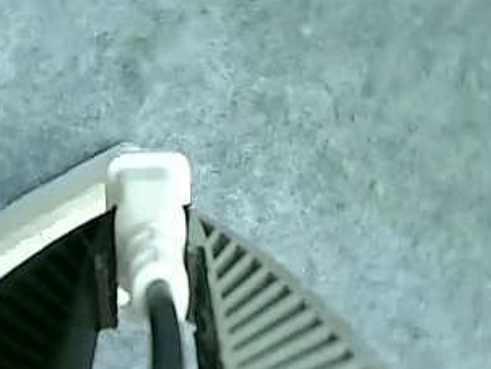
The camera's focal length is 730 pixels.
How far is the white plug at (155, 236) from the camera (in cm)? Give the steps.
True size ≈ 1.2 cm
Edge pixels: (116, 236), (186, 236)
Apparent size = 186 - 116 = 70 px
Distance from the camera = focal length * true size / apparent size = 730 * 1.2 / 70 = 12.5 cm
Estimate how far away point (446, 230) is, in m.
0.213
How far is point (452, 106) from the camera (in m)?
0.200
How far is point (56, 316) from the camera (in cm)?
10.3
